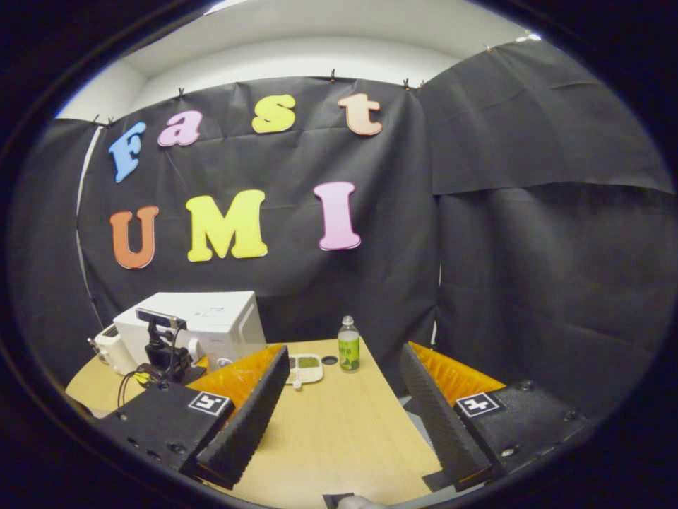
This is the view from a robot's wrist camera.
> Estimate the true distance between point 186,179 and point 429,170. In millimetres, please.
1095 millimetres
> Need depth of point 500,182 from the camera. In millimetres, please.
590 millimetres
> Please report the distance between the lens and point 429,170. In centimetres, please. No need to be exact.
92 centimetres
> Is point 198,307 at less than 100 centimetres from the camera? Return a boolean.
true
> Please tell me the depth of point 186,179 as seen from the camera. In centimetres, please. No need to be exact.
78 centimetres
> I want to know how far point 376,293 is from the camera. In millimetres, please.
976 millimetres
